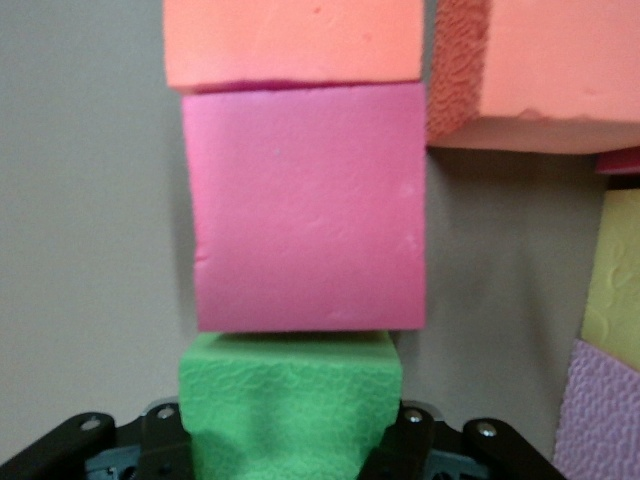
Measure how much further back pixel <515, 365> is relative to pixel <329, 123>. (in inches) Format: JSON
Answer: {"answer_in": 2.5}
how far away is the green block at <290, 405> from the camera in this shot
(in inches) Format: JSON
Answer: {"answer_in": 3.8}
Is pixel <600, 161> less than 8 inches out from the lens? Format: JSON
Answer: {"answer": true}
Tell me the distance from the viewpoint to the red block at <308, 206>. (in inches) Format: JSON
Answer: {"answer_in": 3.7}
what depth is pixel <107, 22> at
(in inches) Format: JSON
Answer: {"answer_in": 5.7}
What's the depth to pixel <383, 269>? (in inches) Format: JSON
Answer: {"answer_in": 3.8}
